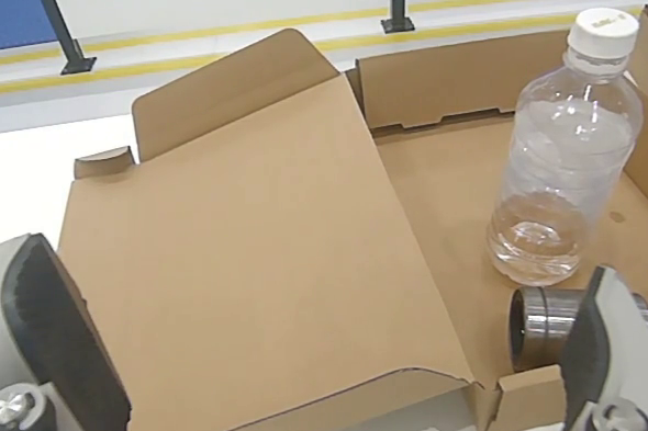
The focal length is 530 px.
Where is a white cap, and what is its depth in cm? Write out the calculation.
Location: (604, 32)
Endpoints: (574, 26), (634, 41)
Apparent size = √((634 - 574)² + (41 - 26)²) = 62 px
Real size ≈ 2.9 cm
Depth = focal length × real size / apparent size = 530 × 2.9 / 62 = 24.8 cm
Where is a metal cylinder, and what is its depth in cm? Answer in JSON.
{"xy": [540, 314], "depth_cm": 29.7}
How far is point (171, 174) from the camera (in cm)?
44.9
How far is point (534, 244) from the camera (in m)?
0.336
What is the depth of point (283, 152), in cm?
41.5
